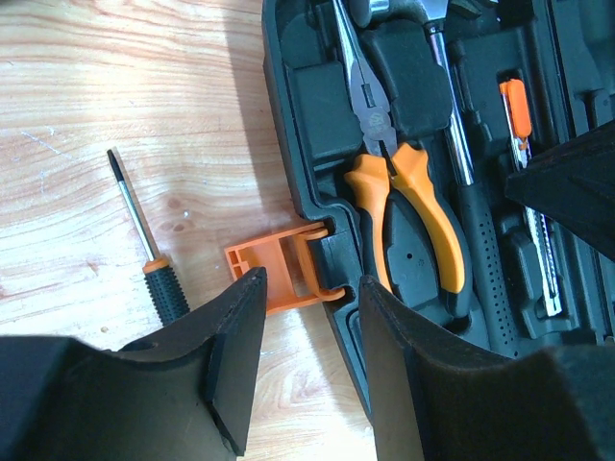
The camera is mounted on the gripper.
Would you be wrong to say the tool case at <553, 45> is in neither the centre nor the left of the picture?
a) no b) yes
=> a
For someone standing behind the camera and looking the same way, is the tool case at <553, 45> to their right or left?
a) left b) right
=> b
